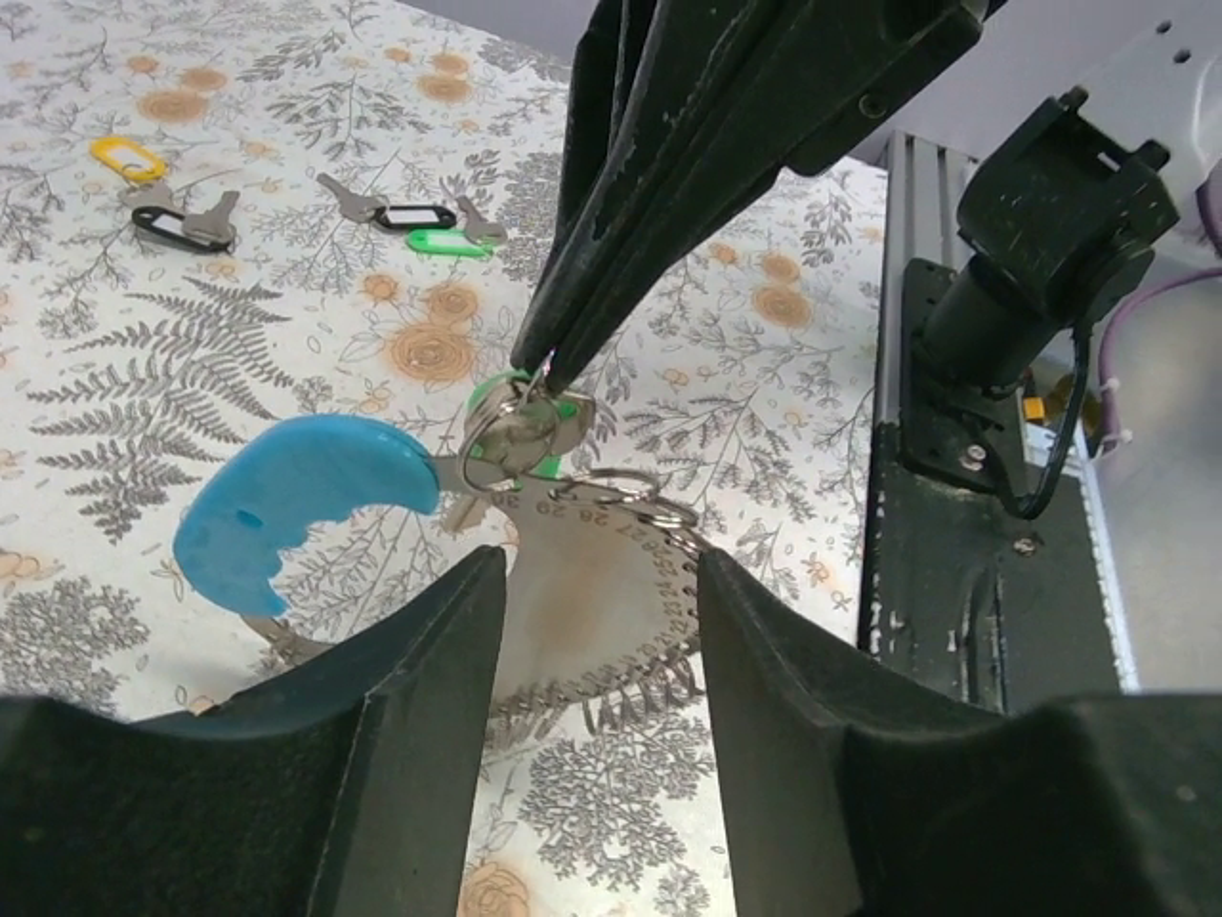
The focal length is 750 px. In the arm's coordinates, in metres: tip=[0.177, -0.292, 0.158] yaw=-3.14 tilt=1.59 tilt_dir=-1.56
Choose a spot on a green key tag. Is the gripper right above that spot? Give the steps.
Green key tag: at (451, 243)
Going straight down, the gripper lands at: (515, 792)
Gap right in the picture ≈ -0.065 m
Gap up in the picture ≈ 0.298 m
Picture right, in the arm's axes = (cos(yaw), sin(yaw)) = (cos(-3.14), sin(-3.14)) = (-1.000, -0.002)
Picture up, in the arm's axes = (-sin(yaw), cos(yaw)) = (0.002, -1.000)
Move = gap right × picture right + gap up × picture up = -0.065 × (-1.000, -0.002) + 0.298 × (0.002, -1.000) = (0.066, -0.298) m
Goal = tip + move = (0.177, -0.292) + (0.066, -0.298) = (0.243, -0.590) m
Distance to move = √(0.066² + (-0.298)²) = 0.305 m
Lined up (within 0.02 m)? 0.305 ≥ 0.02, so no
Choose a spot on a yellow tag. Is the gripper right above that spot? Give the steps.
Yellow tag: at (121, 153)
Going straight down, the gripper lands at: (515, 792)
Gap right in the picture ≈ -0.256 m
Gap up in the picture ≈ 0.328 m
Picture right, in the arm's axes = (cos(yaw), sin(yaw)) = (cos(-3.14), sin(-3.14)) = (-1.000, -0.002)
Picture up, in the arm's axes = (-sin(yaw), cos(yaw)) = (0.002, -1.000)
Move = gap right × picture right + gap up × picture up = -0.256 × (-1.000, -0.002) + 0.328 × (0.002, -1.000) = (0.257, -0.327) m
Goal = tip + move = (0.177, -0.292) + (0.257, -0.327) = (0.434, -0.619) m
Distance to move = √(0.257² + (-0.327)²) = 0.416 m
Lined up (within 0.02 m)? 0.416 ≥ 0.02, so no
